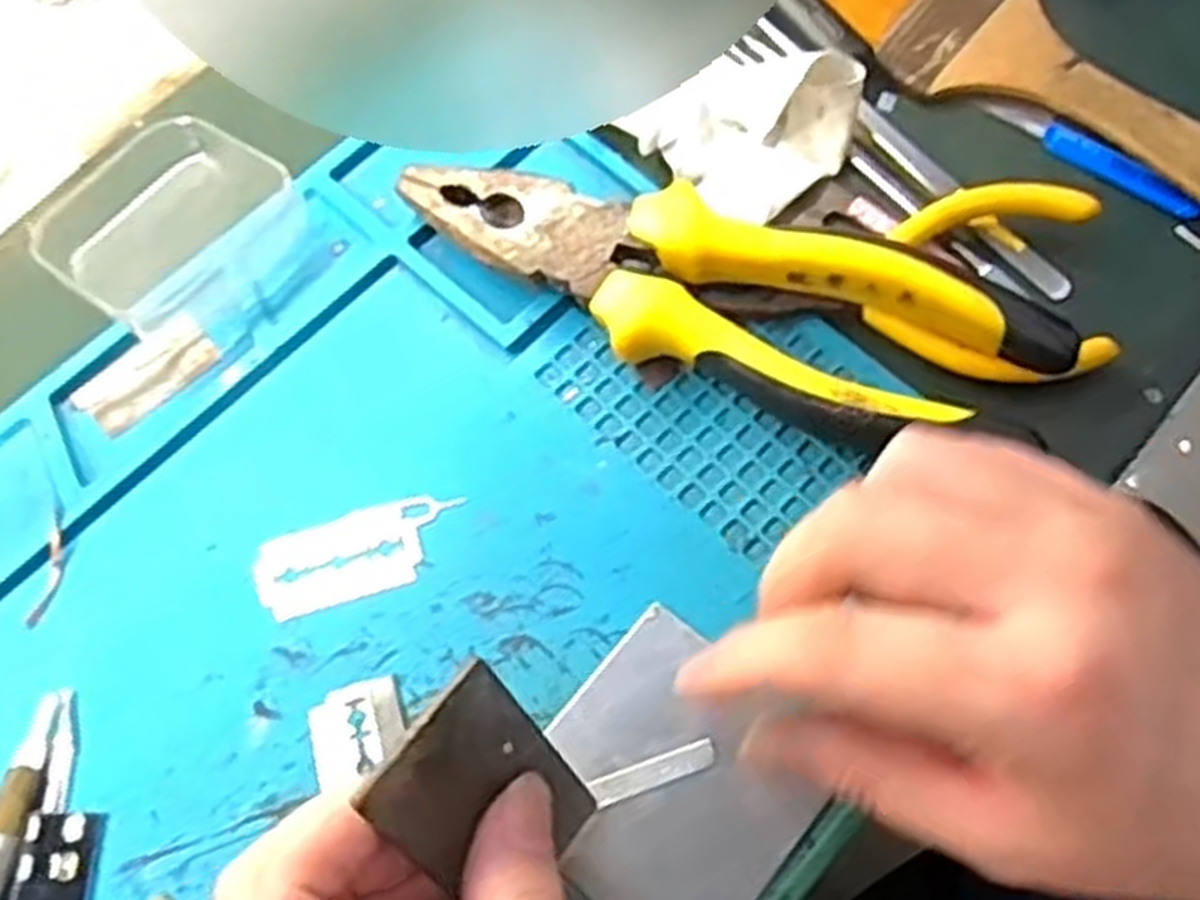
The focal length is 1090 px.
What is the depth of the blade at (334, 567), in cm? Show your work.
Edge pixels: (252, 569), (438, 512)
Actual size ≈ 5.2 cm
Apparent size = √((438 − 252)² + (569 − 512)²) = 195 px
Distance from the camera = focal length × actual size / apparent size = 1090 × 5.2 / 195 = 29.1 cm
